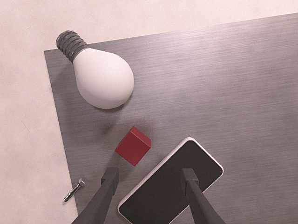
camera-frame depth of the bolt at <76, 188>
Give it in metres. Around 0.202 metres.
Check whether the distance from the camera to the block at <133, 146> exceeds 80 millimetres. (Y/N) Y.
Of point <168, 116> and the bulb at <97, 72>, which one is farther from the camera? My answer is point <168, 116>.
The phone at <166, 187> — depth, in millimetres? It's 200 millimetres away.
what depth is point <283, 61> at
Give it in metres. I'd estimate 0.190 metres.
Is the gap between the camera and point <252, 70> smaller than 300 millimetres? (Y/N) Y.
